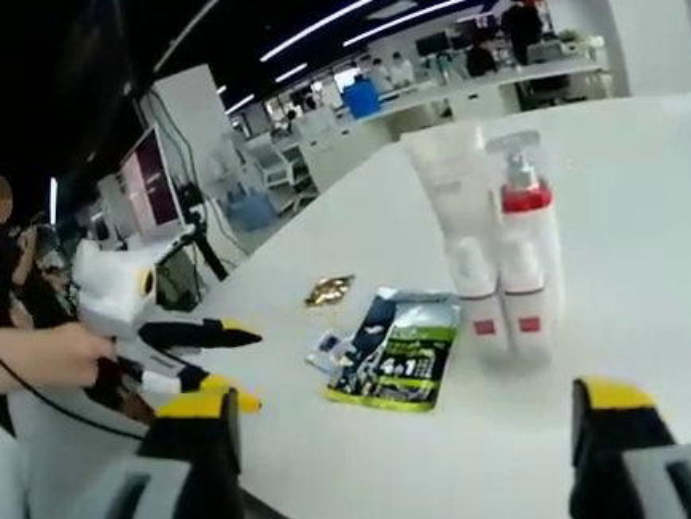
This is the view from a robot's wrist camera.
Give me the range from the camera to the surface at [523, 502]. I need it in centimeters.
About 14.3 centimeters
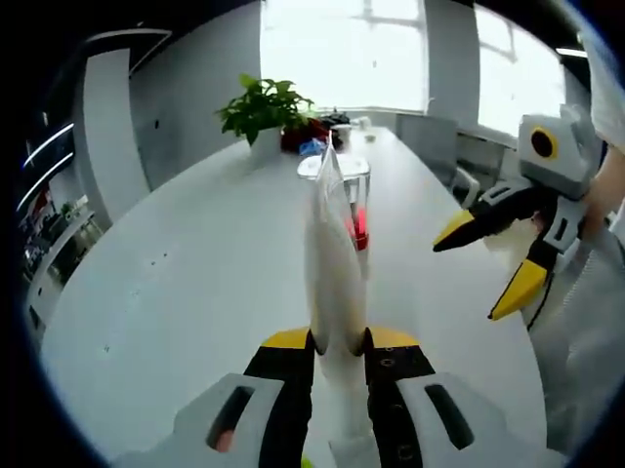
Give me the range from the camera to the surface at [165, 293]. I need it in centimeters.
About 23.5 centimeters
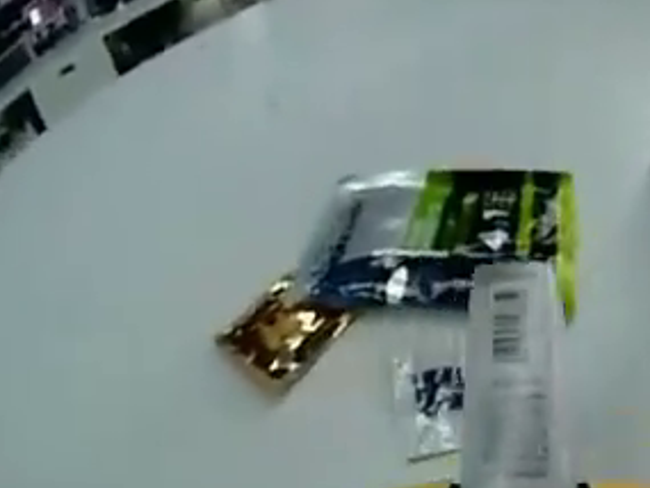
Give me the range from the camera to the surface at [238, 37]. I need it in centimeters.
About 76.8 centimeters
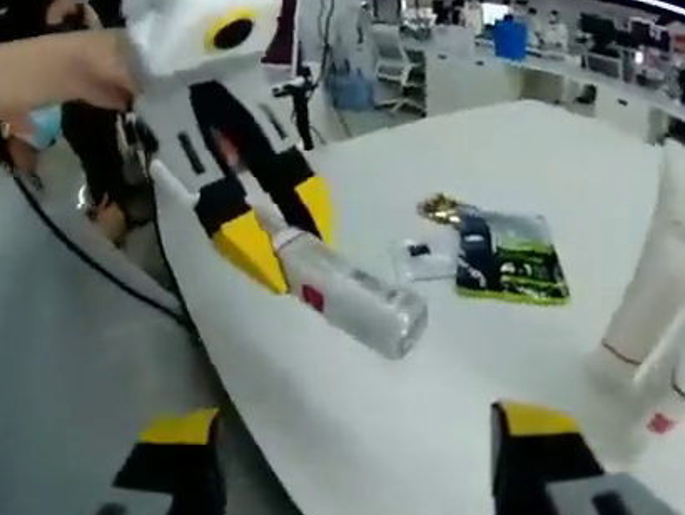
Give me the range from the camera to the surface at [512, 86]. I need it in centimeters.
About 228.1 centimeters
